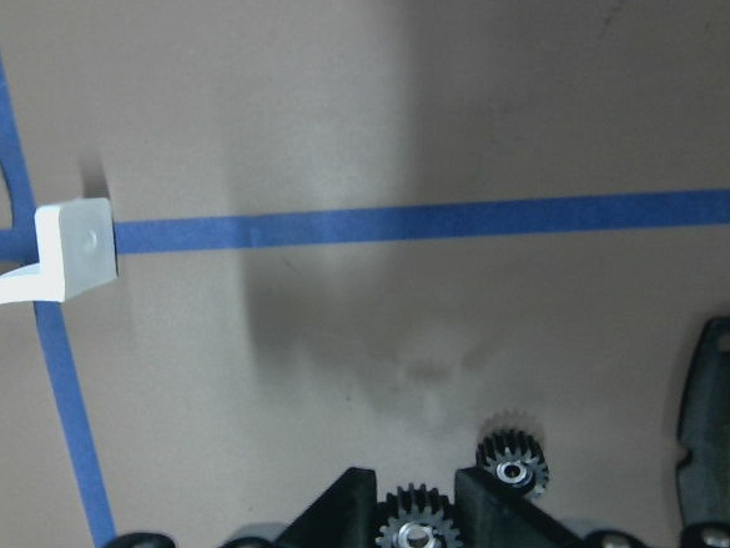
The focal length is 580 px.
Operator: dist the small black bearing gear at pixel (421, 542) to pixel (583, 115)? Roughly is fine. Say it as you would aloud.
Robot: five inches
Operator: How far is it from pixel (724, 355) over to pixel (582, 90)? Roughly is fine. Say it as you would aloud.
Robot: three inches
Operator: How much distance separates the camera from pixel (583, 115)? Roughly is fine. Say it as you would aloud.
Robot: six inches
Operator: Please report the distance between the lens and the small black bearing gear at pixel (421, 542). Roughly is fine. Say it as you would aloud.
Robot: six inches
Operator: Give the depth of pixel (542, 242) relative to the camera. Roughly is fine. Say it as you would aloud.
Robot: seven inches
Operator: Compute the depth of pixel (577, 179) in camera coordinates. Roughly is fine. Say it as you would aloud.
Robot: six inches
Operator: Estimate depth: pixel (136, 229). Roughly is fine. Say it as you would aloud.
Robot: seven inches
